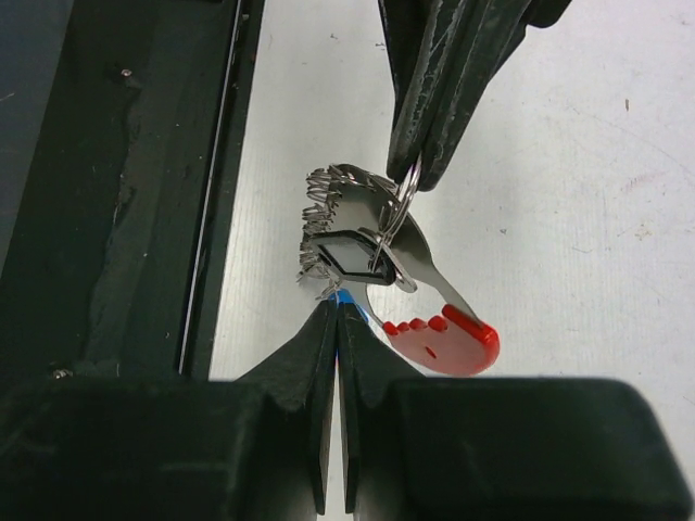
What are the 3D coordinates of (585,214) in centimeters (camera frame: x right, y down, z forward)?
(20.8, -3.9, 36.7)

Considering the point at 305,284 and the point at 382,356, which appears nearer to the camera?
the point at 382,356

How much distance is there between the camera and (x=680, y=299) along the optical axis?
1.171 ft

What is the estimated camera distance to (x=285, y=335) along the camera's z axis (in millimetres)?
321

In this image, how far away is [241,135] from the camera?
1.180ft

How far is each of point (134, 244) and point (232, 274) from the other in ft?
0.257

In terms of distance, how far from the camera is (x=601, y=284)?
1.159ft

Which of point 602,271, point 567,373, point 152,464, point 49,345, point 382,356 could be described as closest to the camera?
point 152,464

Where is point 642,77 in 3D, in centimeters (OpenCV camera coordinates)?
(28.6, -17.5, 40.7)

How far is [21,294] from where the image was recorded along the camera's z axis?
1.010ft

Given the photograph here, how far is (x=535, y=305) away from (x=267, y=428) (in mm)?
343

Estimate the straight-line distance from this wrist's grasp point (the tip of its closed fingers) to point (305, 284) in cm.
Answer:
18.3

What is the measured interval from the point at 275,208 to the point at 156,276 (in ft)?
0.340

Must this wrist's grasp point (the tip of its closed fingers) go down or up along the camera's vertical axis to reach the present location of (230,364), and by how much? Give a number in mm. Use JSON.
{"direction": "down", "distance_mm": 58}

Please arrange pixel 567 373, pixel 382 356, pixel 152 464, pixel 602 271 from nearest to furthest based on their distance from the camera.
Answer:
pixel 152 464 → pixel 382 356 → pixel 567 373 → pixel 602 271

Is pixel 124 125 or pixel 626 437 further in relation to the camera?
pixel 124 125

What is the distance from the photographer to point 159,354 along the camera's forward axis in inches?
12.15

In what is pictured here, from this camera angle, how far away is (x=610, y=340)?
1.124ft

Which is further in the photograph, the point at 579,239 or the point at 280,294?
the point at 579,239

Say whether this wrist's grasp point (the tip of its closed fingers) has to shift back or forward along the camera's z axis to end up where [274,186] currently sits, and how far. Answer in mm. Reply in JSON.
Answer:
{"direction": "forward", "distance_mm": 199}

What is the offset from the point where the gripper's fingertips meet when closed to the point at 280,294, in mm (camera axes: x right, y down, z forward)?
(-46, 9, 178)

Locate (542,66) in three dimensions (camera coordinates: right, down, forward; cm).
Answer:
(18.6, -18.1, 39.9)

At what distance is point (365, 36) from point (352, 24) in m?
0.017

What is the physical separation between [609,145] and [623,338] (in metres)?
0.173

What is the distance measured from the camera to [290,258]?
335mm

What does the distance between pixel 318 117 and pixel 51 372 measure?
281 millimetres

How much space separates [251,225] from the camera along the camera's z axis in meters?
0.339
